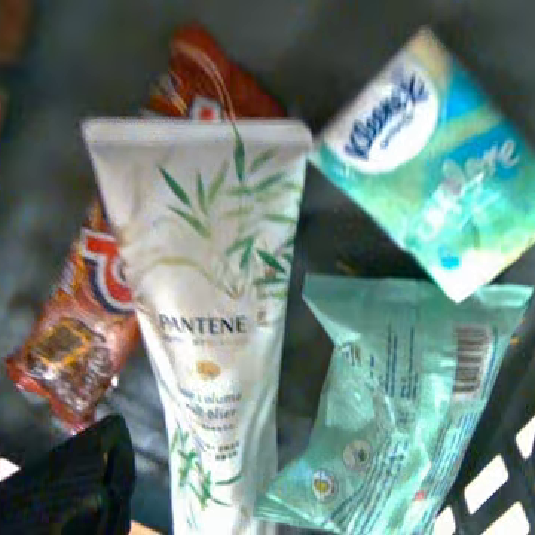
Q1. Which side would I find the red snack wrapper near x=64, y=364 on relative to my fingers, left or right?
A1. left

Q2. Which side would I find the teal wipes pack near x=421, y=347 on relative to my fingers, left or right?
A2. right

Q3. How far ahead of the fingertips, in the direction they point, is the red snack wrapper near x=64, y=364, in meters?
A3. 0.089

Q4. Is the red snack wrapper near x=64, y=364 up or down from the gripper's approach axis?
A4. down

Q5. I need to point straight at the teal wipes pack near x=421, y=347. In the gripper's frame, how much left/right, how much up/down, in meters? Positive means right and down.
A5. [0.029, 0.023]

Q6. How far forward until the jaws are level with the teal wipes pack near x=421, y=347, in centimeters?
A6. 6.3

